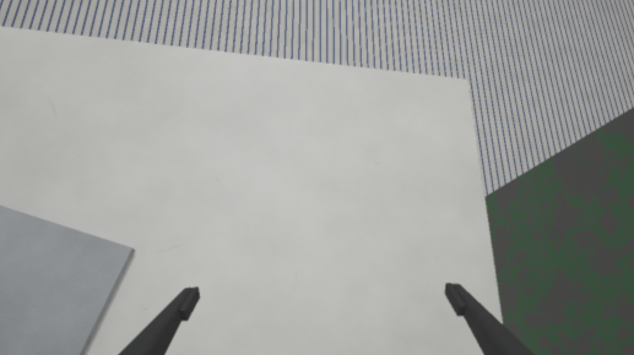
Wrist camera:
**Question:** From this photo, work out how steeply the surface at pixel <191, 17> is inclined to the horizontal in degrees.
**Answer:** 0

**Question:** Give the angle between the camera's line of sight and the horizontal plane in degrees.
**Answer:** 65

